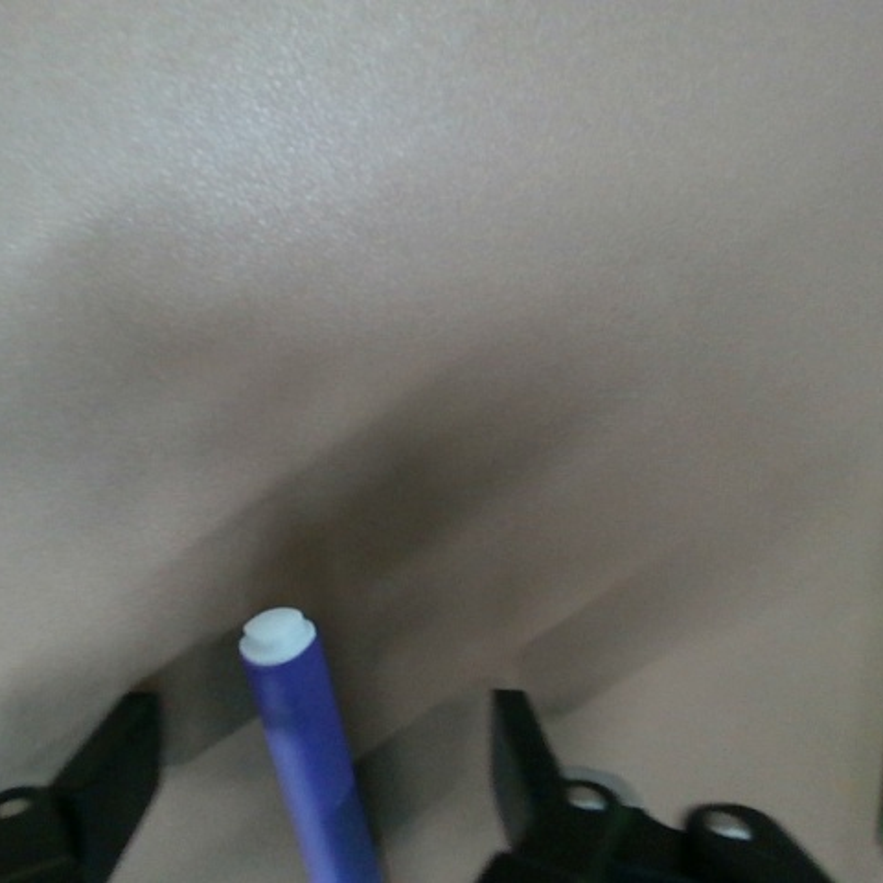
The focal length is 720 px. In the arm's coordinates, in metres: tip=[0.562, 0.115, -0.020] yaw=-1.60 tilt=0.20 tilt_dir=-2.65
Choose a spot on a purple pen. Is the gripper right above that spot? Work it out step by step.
Purple pen: pixel (311, 755)
Spot straight below the gripper: (325, 718)
Gap right in the image ≈ -0.003 m
Gap up in the image ≈ 0.009 m, after correcting for the viewing angle (in raw pixels, the point is below the landing spot)
Image right, in the arm's axes = (cos(yaw), sin(yaw)) = (cos(-1.60), sin(-1.60)) = (-0.029, -1.000)
Image up, in the arm's axes = (-sin(yaw), cos(yaw)) = (1.000, -0.029)
Move = gap right · image right + gap up · image up = -0.003 · (-0.029, -1.000) + 0.009 · (1.000, -0.029) = (0.009, 0.003) m
Goal = tip + move = (0.562, 0.115) + (0.009, 0.003) = (0.571, 0.118) m
Distance to move = √(0.009² + 0.003²) = 0.009 m
Lined up (within 0.02 m)? 0.009 < 0.02, so yes
